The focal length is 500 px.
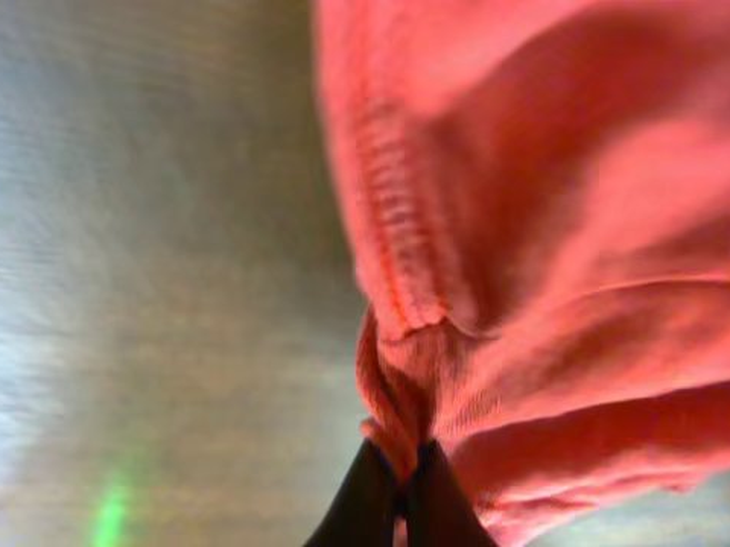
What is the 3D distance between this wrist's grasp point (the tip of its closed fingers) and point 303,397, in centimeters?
4.5

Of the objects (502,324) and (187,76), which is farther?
(502,324)

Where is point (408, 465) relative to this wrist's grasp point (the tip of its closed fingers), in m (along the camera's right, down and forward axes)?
(0.000, -0.003, -0.017)

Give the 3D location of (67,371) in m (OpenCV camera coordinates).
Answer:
(-0.066, 0.022, 0.116)

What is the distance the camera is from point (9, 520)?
0.495 feet

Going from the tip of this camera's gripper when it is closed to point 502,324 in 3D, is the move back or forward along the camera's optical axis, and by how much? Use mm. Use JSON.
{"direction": "forward", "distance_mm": 19}

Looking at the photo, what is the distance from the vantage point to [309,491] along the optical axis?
16.5cm

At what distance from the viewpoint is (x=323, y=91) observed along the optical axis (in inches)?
3.25

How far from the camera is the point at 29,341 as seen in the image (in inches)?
4.30

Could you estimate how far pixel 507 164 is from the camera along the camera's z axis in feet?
0.30

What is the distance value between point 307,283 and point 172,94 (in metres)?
0.04

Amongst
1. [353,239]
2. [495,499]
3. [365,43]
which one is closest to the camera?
[365,43]

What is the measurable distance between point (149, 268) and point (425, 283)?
5.6 cm

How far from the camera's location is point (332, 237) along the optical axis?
0.334ft

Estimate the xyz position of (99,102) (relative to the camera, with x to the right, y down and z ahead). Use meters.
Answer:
(-0.041, -0.027, 0.080)

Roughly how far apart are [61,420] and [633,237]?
143 millimetres

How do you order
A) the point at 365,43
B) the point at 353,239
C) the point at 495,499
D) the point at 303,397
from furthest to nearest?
the point at 495,499 > the point at 303,397 > the point at 353,239 > the point at 365,43

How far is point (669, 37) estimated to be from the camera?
0.08 m

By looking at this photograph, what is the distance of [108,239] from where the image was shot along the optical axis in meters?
0.10

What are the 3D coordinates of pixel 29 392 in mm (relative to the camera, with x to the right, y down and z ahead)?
(-76, 27, 119)

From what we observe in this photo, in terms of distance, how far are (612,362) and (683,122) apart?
6.8 centimetres

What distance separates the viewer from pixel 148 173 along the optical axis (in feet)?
0.29

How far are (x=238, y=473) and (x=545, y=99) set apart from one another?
133mm

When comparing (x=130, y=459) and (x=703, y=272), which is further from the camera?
(x=130, y=459)

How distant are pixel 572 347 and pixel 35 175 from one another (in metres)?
0.12

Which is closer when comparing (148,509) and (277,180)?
(277,180)

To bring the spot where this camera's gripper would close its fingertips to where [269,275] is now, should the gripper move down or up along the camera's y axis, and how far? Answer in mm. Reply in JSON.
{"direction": "up", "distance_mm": 33}
